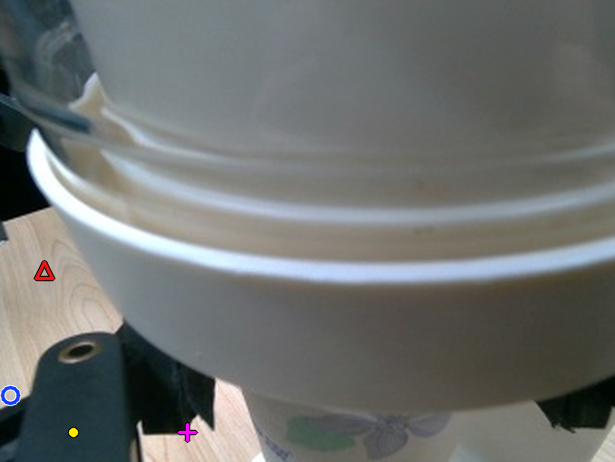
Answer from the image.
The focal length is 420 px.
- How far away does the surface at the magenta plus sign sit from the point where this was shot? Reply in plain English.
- The scene depth at the surface at the magenta plus sign is 21.5cm.
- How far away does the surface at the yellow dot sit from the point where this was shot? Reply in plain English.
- From the lens, the surface at the yellow dot is about 5.5cm away.
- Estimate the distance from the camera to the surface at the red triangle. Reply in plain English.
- From the lens, the surface at the red triangle is about 33.4cm away.
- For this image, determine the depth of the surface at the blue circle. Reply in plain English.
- The distance from the camera to the surface at the blue circle is 24.1cm.
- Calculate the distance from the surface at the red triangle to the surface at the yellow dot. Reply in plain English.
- A straight line from the surface at the red triangle to the surface at the yellow dot would be 32.9cm long.
